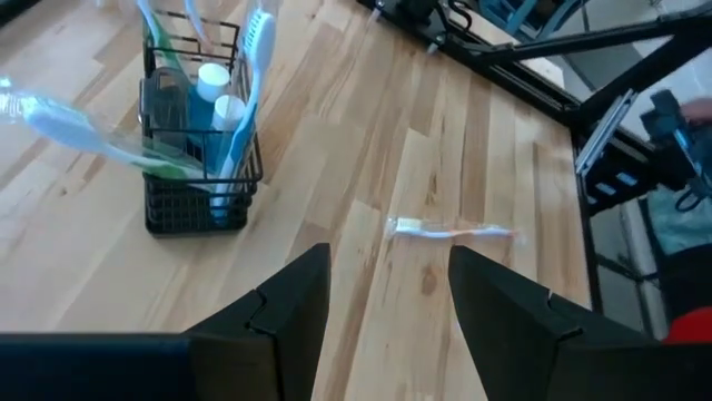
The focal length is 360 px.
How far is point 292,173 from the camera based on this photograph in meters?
0.383

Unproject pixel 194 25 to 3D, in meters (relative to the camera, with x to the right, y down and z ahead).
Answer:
(-0.118, -0.128, 0.256)

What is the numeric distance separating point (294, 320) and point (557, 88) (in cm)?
76.1

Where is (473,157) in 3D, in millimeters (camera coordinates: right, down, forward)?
(166, -66, 518)

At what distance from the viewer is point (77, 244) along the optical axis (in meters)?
0.277

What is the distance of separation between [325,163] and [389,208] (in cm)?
9.0

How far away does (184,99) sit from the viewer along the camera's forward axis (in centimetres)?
26.8

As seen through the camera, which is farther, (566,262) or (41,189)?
(566,262)

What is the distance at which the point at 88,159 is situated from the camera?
0.307 meters

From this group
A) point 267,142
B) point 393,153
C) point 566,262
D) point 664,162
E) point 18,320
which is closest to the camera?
point 18,320

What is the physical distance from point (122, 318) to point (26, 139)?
0.563 feet

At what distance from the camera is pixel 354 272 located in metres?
0.362

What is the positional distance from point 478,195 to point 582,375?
1.495 feet

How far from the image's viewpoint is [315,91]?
1.472 ft

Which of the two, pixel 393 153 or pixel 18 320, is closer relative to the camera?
pixel 18 320

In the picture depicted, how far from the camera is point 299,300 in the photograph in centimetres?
7.1

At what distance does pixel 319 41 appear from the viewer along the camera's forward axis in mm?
493
